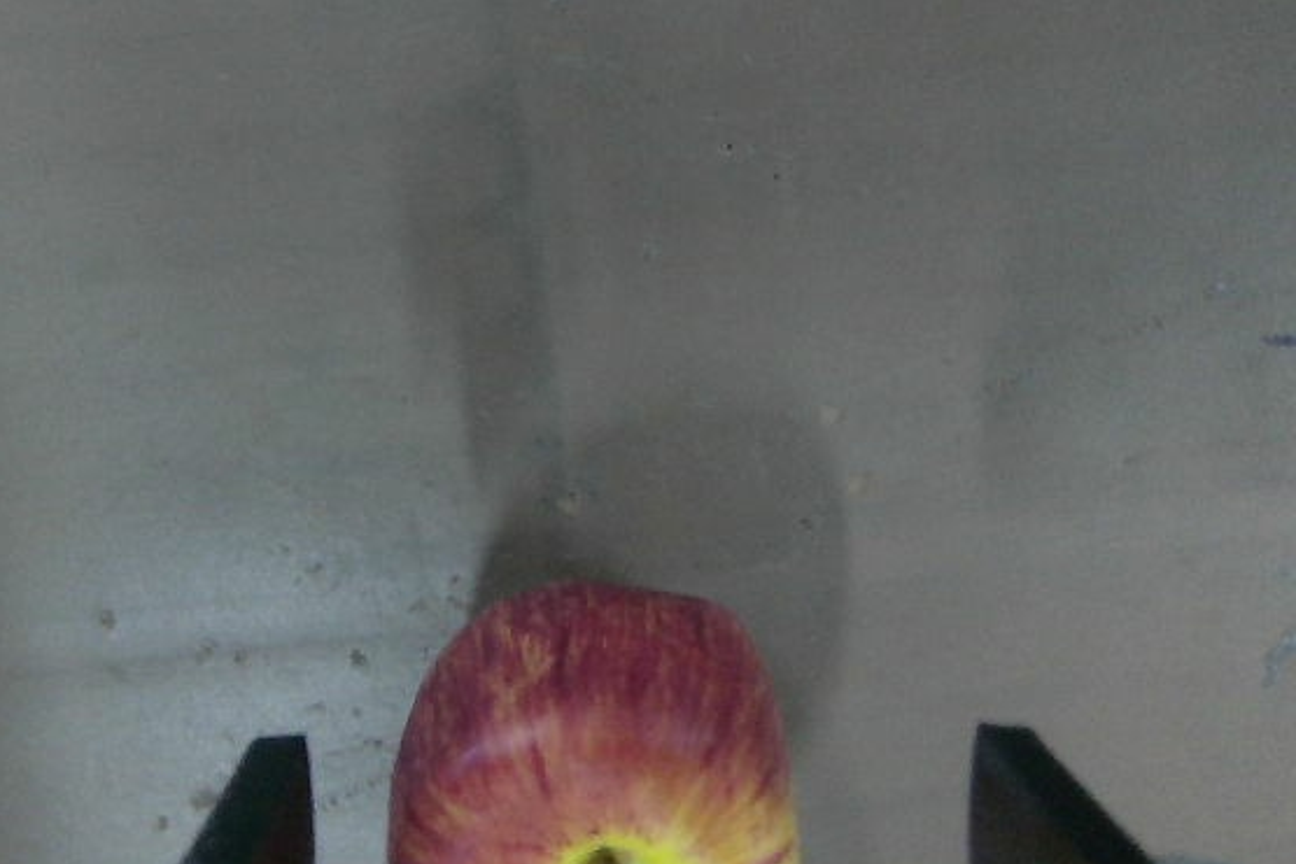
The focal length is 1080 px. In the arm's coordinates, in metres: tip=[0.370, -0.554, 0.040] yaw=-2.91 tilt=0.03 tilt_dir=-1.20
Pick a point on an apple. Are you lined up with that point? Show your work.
Apple: at (593, 762)
Going straight down, the gripper lands at: (634, 757)
Error right in the image ≈ -0.007 m
Error up in the image ≈ 0.009 m
Image right, in the arm's axes = (cos(yaw), sin(yaw)) = (cos(-2.91), sin(-2.91)) = (-0.973, -0.230)
Image up, in the arm's axes = (-sin(yaw), cos(yaw)) = (0.230, -0.973)
Move = error right × image right + error up × image up = -0.007 × (-0.973, -0.230) + 0.009 × (0.230, -0.973) = (0.009, -0.007) m
Goal = tip + move = (0.370, -0.554) + (0.009, -0.007) = (0.379, -0.561) m
Distance to move = √(0.009² + (-0.007)²) = 0.011 m
Lined up (within 0.02 m)? 0.011 < 0.02, so yes
